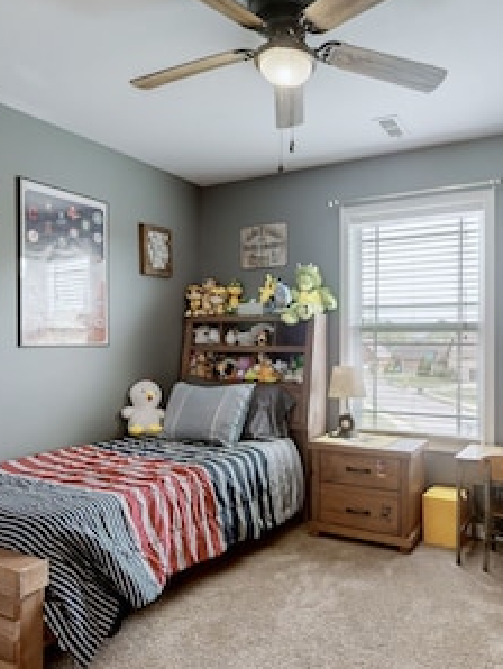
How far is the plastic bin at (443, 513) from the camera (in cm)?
331.6
